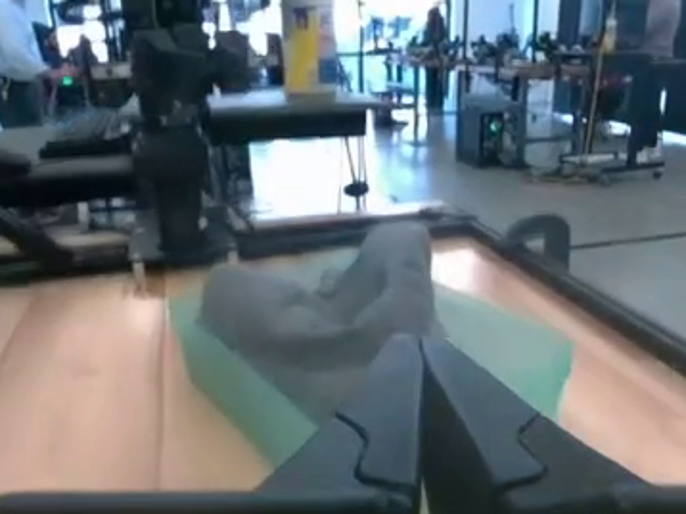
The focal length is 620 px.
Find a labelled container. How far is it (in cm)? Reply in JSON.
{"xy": [309, 31], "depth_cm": 120.8}
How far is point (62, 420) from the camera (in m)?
0.44
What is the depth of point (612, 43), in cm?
450.5
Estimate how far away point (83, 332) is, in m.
0.57
